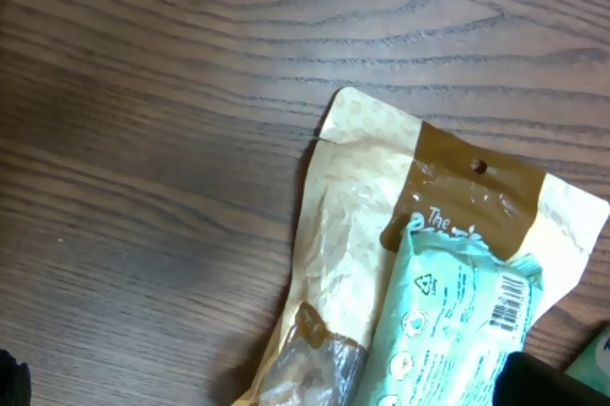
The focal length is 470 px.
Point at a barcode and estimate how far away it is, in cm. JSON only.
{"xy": [510, 303], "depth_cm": 21.3}
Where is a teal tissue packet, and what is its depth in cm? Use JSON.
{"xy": [462, 302], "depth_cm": 20.5}
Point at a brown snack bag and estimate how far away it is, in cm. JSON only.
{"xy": [400, 176], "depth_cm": 21.4}
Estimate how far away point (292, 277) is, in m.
0.24
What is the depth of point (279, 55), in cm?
21.5
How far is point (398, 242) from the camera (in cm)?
21.2
